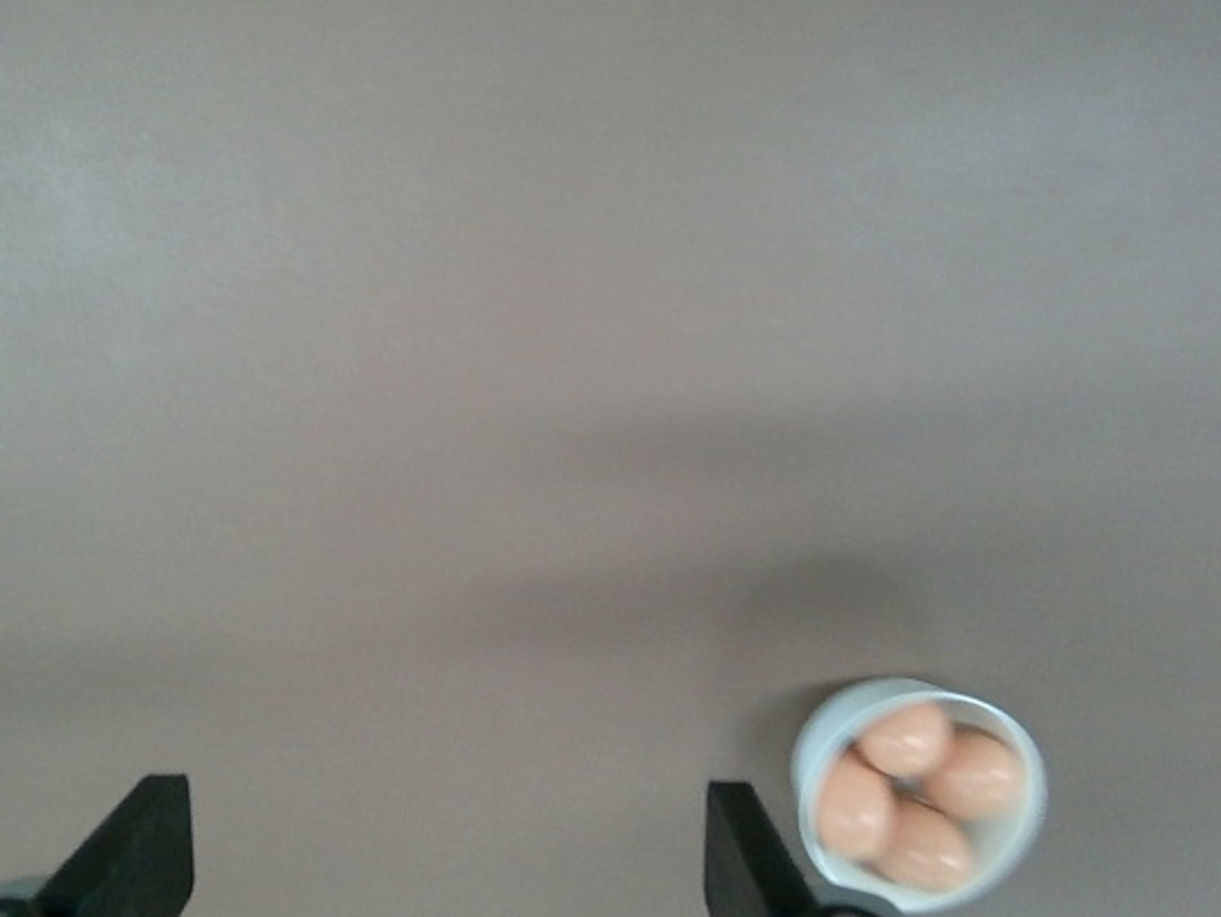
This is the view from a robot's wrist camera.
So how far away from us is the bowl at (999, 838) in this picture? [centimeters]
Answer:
44.0 centimeters
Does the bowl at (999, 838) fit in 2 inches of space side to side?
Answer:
no
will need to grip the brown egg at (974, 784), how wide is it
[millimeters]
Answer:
42 millimeters
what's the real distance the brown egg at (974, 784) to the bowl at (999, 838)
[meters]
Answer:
0.042 meters
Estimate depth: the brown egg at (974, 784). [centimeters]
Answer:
42.6 centimeters
